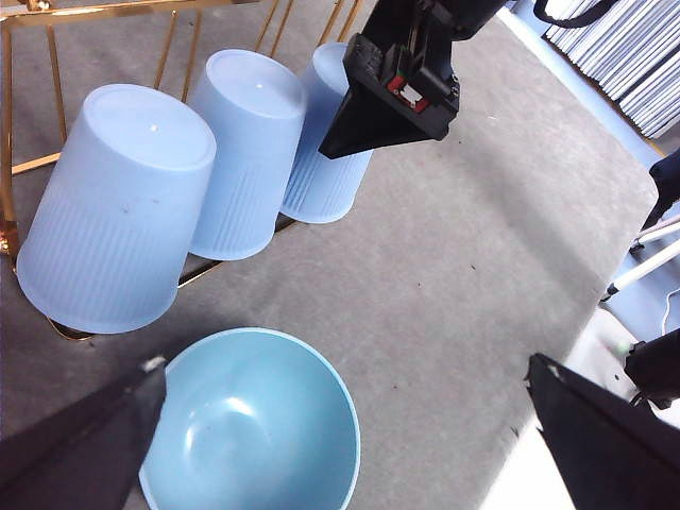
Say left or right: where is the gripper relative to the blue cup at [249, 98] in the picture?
right
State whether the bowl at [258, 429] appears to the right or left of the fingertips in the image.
left
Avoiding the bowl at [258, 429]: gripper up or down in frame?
up
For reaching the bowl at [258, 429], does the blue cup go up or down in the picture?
down
